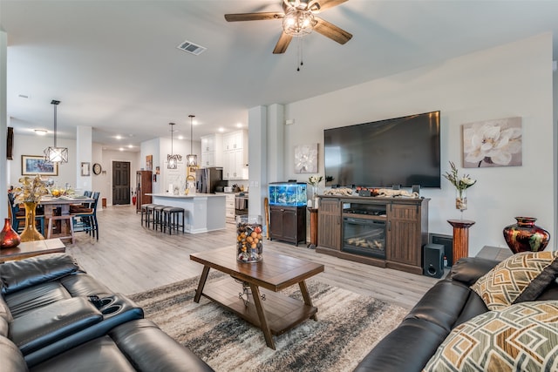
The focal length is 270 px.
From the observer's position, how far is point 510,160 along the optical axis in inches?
127

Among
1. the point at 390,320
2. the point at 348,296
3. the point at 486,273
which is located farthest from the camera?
the point at 348,296

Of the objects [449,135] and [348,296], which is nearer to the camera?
[348,296]

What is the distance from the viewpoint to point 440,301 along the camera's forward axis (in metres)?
1.48

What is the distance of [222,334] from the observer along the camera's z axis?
6.81 ft

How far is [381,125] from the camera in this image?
4.14 m

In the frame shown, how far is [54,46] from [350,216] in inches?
179

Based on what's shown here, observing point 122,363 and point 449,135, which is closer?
point 122,363

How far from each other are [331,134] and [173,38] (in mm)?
2871

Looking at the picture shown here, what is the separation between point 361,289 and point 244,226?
1615mm

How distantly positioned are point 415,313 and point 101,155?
45.0 ft

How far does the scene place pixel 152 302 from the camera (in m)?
2.62

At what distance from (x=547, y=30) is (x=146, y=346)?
470cm

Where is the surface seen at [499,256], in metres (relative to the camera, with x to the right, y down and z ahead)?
(2.16, 0.69, 2.62)

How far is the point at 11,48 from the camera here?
3.30 meters

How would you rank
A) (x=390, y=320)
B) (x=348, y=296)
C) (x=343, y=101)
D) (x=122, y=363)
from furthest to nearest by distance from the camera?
1. (x=343, y=101)
2. (x=348, y=296)
3. (x=390, y=320)
4. (x=122, y=363)

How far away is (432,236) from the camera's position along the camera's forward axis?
384cm

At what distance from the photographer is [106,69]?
395cm

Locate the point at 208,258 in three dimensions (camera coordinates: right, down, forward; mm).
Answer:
(-648, 669, 2457)

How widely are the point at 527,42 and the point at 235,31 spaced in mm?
3436

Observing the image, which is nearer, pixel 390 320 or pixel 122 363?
pixel 122 363

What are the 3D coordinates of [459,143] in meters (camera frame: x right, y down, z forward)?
(2.45, -0.58, 3.62)

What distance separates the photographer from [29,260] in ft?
6.66
